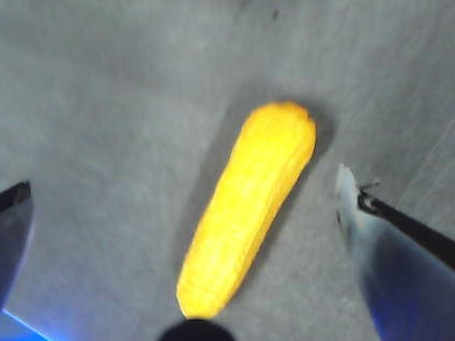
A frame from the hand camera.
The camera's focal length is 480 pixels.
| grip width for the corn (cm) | 4 |
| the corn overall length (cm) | 13 |
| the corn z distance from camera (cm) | 27 |
